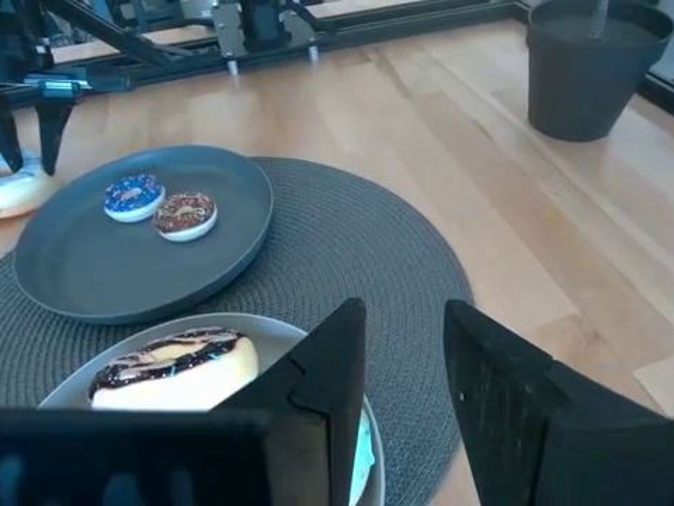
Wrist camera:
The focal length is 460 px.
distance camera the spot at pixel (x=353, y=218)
The distance between the lens and the spot at pixel (x=353, y=218) is 37.6 cm.

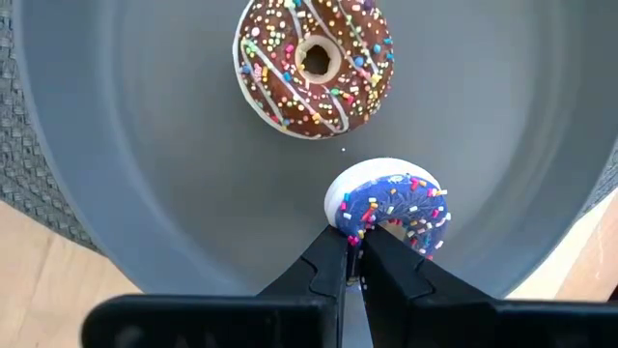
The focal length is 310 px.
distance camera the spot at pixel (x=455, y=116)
The distance between the lens and the spot at pixel (x=455, y=116) is 12.1 cm.

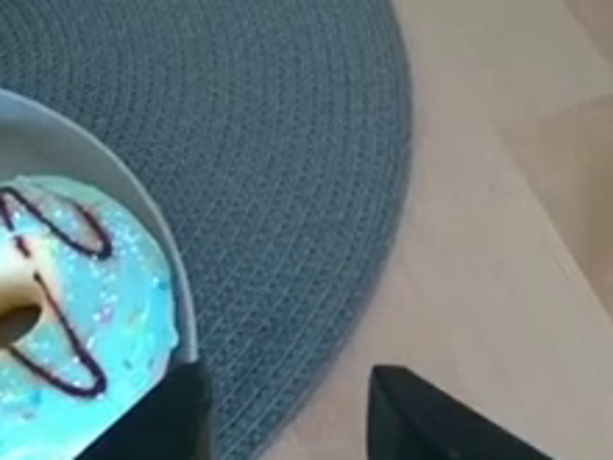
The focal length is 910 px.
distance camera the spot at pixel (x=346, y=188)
The distance between the lens and the spot at pixel (x=346, y=188) is 27.4 cm.

